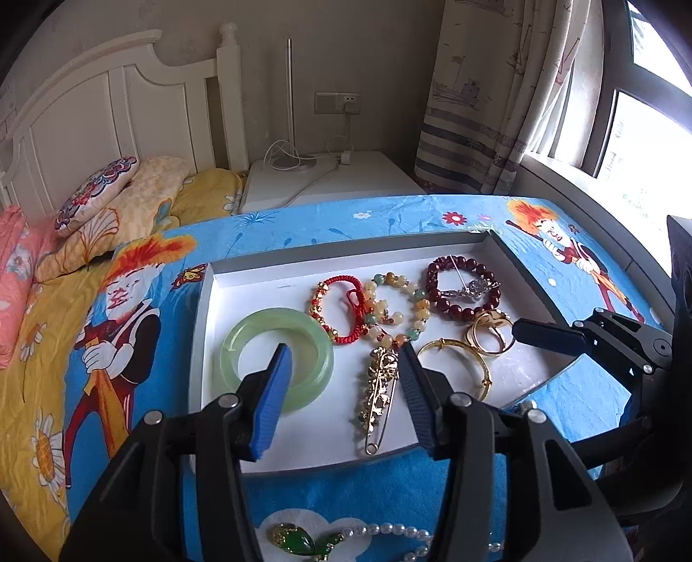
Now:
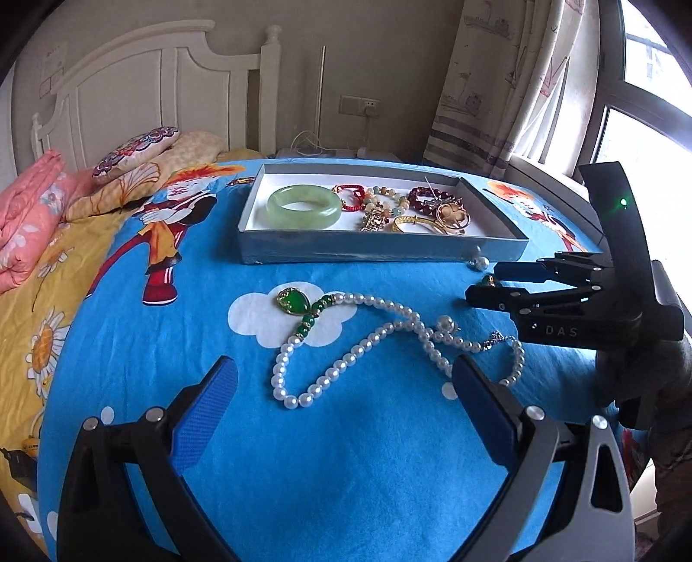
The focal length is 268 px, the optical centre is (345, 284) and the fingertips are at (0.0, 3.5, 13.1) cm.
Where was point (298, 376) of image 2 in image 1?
out of view
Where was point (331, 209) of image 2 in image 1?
[320, 369]
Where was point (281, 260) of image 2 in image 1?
[263, 476]
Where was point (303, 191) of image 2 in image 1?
[271, 320]
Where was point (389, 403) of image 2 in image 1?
out of view
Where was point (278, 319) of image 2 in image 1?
[280, 557]
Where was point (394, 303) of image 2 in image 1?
[417, 528]
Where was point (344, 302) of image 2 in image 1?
[356, 536]
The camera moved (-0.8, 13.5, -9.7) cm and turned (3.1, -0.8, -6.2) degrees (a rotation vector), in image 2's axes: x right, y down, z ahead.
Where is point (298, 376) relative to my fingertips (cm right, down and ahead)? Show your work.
Same point in image 1: out of view, so can't triangulate
Estimated depth ~ 14.6 cm
Right of the camera ~ -2.7 cm
Down from the camera ~ 5.3 cm
Offset = (right, down, depth) - fingertips = (-2.7, 5.3, 14.6) - (0.0, 3.5, 13.1) = (-2.7, 1.8, 1.5) cm
Between the fingers? no
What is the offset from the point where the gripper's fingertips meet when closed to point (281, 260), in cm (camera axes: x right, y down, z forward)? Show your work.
Same point in image 1: (263, 476)
Lens distortion: too large to triangulate
Estimated depth ~ 21.2 cm
Right of the camera = (x - centre x) * depth / focal length = (281 - 345) * 21.2 / 268 = -5.1 cm
Down from the camera = (y - centre y) * depth / focal length = (260 - 284) * 21.2 / 268 = -1.9 cm
Offset = (right, down, depth) - fingertips = (-5.1, -1.9, 21.2) - (0.0, 3.5, 13.1) = (-5.1, -5.4, 8.1) cm
Between the fingers? no
